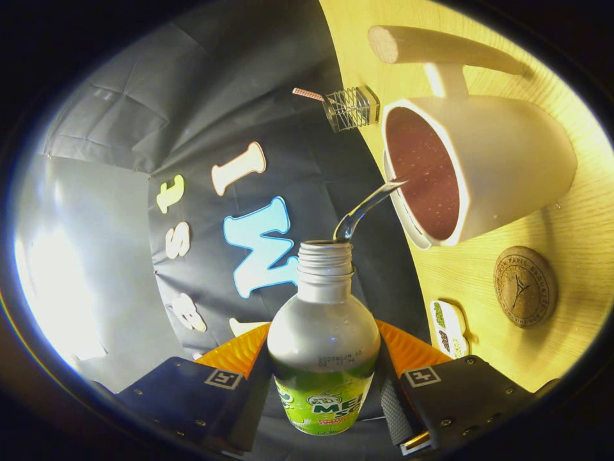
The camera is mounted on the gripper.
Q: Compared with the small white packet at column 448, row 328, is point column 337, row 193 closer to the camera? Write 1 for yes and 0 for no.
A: 0
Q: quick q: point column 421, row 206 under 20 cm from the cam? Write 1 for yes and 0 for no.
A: 1
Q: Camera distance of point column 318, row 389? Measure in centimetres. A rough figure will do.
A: 8
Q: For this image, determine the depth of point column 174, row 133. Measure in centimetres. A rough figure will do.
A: 89
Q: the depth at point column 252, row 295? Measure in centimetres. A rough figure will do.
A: 70
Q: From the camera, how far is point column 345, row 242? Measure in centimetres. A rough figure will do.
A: 10
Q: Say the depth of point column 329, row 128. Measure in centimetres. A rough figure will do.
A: 69
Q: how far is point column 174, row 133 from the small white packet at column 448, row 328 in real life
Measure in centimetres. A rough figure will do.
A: 146
